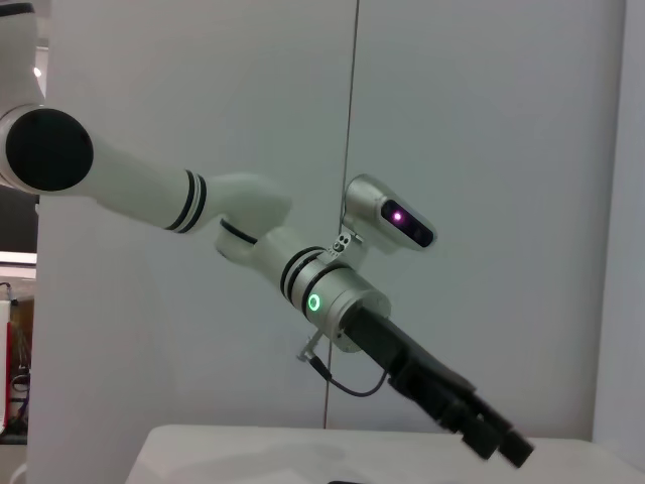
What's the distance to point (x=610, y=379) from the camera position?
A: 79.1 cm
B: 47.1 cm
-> A
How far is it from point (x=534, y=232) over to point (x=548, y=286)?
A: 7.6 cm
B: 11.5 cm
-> A
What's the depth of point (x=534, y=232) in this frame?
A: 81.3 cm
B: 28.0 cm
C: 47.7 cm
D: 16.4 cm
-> A
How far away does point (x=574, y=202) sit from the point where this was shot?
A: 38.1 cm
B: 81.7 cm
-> B
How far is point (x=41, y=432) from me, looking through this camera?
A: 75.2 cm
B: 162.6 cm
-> A
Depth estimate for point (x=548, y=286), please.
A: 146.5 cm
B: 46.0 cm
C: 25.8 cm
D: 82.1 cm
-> D
